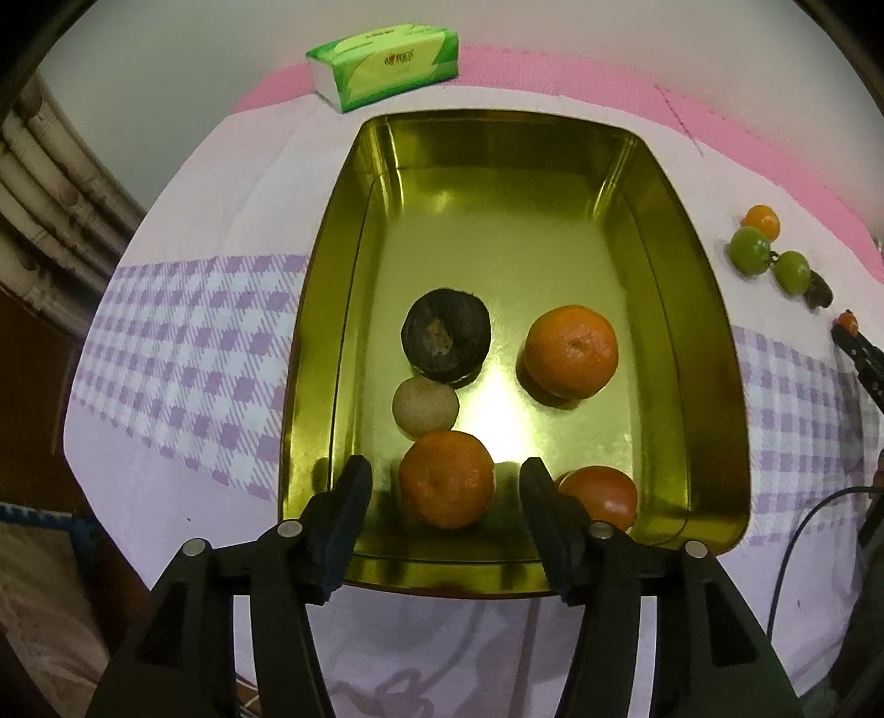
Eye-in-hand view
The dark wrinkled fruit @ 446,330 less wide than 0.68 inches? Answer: No
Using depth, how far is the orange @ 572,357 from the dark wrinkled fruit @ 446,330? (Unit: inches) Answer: 2.0 inches
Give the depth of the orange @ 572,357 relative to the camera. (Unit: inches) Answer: 4.9 inches
